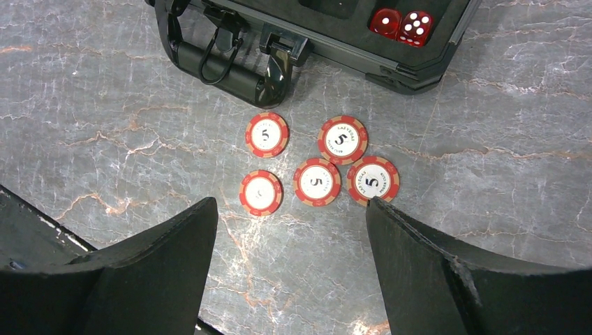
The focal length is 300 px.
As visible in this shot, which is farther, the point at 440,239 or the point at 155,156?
the point at 155,156

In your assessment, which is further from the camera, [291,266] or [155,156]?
[155,156]

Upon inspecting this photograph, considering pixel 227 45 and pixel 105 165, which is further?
pixel 105 165

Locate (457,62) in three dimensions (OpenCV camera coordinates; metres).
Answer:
(0.122, -0.079, 0.224)

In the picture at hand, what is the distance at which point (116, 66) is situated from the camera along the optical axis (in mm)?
319

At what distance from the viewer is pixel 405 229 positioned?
0.327 feet

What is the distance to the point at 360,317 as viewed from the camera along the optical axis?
0.235 m

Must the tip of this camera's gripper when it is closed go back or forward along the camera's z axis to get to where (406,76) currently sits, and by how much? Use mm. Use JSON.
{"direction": "forward", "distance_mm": 36}

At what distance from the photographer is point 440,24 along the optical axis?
0.591ft

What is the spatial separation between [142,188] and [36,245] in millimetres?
159

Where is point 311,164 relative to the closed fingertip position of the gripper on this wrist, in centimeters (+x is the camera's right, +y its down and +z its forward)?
(1.6, -2.0, 10.0)

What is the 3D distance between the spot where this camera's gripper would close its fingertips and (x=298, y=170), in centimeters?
10.4

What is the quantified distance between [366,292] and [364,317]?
0.020 m

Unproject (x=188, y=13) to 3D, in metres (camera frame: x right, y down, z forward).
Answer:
(-0.104, -0.152, 0.294)

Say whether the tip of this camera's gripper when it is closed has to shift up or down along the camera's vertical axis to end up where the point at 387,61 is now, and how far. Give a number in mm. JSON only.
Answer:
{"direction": "up", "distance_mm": 84}

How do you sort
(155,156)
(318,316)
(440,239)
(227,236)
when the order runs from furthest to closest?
(155,156)
(227,236)
(318,316)
(440,239)

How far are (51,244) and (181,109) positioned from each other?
217 mm

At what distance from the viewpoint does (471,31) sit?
22.2cm

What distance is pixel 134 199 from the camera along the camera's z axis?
30.4 centimetres

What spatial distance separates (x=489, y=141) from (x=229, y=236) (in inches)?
8.70

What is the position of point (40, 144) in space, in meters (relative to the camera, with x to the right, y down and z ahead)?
(-0.295, -0.028, 0.347)

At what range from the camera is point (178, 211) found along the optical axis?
28.8 centimetres

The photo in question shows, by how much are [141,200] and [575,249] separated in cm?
35.5

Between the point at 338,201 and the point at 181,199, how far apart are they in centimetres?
15.0

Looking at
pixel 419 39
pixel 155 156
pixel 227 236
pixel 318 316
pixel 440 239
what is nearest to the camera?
pixel 440 239

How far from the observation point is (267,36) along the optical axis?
21.6 centimetres

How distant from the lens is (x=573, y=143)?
0.201 meters
